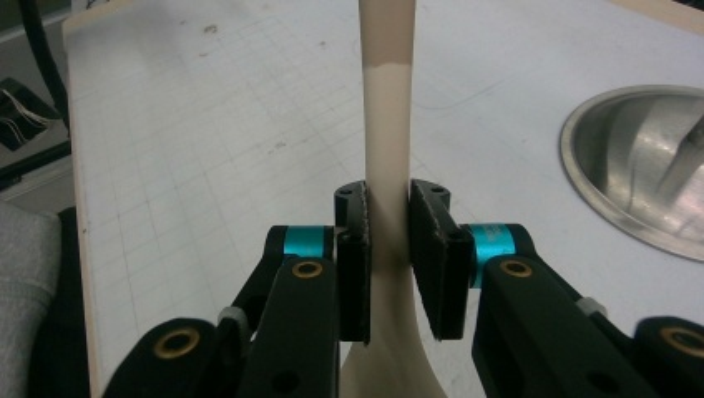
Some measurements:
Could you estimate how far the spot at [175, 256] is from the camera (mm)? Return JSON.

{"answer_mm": 247}

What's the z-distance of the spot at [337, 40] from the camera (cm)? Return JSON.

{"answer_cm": 37.6}

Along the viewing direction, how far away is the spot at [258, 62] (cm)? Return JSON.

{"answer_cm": 37.5}

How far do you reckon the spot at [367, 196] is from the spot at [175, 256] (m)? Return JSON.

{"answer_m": 0.193}

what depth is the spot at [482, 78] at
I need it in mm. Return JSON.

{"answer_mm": 305}

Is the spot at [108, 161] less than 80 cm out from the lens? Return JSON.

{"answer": true}

